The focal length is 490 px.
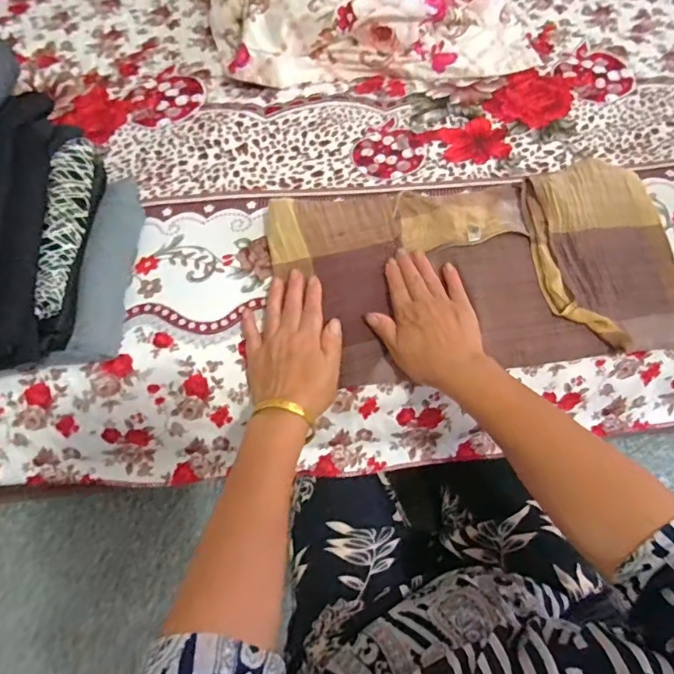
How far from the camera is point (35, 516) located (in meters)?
0.934

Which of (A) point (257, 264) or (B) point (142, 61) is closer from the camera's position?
(A) point (257, 264)

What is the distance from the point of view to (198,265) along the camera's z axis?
0.537 m

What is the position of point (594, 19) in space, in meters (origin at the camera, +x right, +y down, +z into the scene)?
(0.377, -0.460, 0.669)

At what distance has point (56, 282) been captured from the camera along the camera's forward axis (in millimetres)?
459

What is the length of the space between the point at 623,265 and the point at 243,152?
17.69 inches

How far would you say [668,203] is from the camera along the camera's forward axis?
0.499 metres

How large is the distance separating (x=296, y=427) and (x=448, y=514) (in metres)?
0.207

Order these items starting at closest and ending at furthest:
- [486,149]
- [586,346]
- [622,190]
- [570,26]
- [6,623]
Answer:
[586,346]
[622,190]
[486,149]
[570,26]
[6,623]

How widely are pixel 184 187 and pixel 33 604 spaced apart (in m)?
0.751

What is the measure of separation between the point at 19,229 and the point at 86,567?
0.678 metres

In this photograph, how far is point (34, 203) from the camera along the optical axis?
46.8 cm

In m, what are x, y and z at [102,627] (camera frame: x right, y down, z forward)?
(-0.381, 0.486, 0.860)

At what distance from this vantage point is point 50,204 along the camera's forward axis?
1.568 ft

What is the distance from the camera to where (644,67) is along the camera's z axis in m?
0.612

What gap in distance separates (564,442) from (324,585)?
0.895ft

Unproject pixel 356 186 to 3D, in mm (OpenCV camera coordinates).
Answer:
(27, -173, 565)

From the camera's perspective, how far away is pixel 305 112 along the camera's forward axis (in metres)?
0.627

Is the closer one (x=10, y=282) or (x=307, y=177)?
(x=10, y=282)

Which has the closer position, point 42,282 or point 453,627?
point 453,627

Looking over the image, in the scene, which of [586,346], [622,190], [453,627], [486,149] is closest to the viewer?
[453,627]

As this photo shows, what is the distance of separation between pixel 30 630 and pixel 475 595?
2.606ft

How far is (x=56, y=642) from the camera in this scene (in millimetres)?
847
